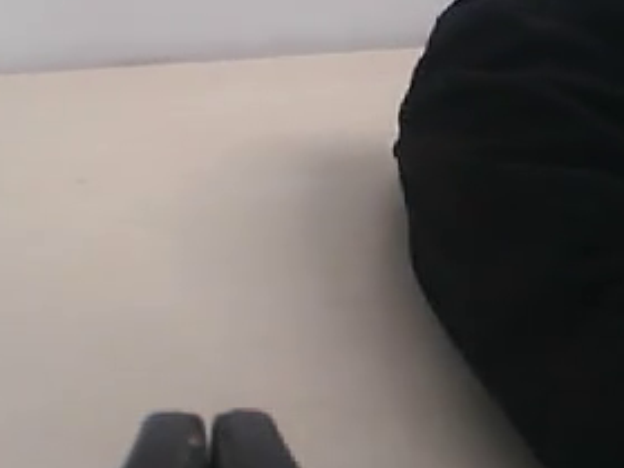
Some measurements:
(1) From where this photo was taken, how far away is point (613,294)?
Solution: Approx. 37.0 centimeters.
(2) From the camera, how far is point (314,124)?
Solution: Approx. 64.9 centimeters.
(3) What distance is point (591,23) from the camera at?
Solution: Approx. 45.2 centimeters.
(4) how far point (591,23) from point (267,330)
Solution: Approx. 18.2 centimeters.
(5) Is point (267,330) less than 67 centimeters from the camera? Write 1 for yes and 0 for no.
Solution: 1
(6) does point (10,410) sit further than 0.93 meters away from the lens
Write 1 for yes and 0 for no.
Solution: 0
